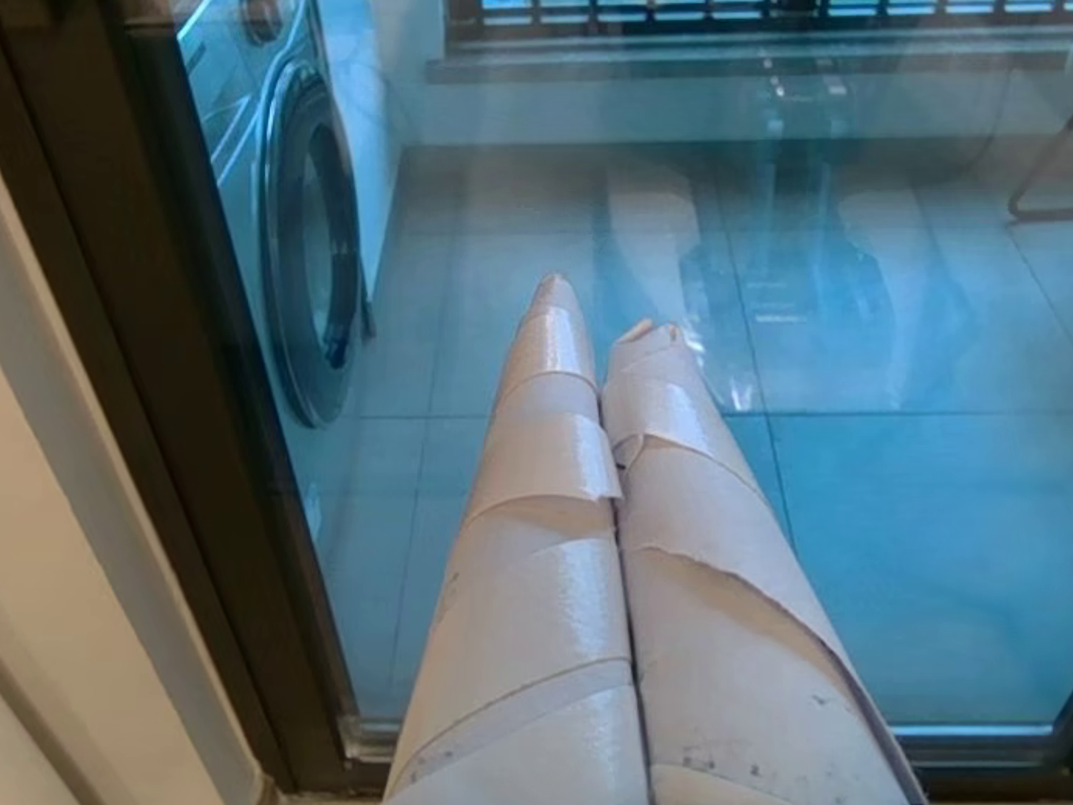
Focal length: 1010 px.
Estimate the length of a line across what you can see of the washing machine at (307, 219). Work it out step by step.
True size: about 9.7 cm
Opposite edges: (231, 237), (356, 209)
Size in the image = sqrt((356 - 231)^2 + (237 - 209)^2) = 128 px
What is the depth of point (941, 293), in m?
0.76
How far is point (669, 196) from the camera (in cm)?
71.4
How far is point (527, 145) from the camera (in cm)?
69.2
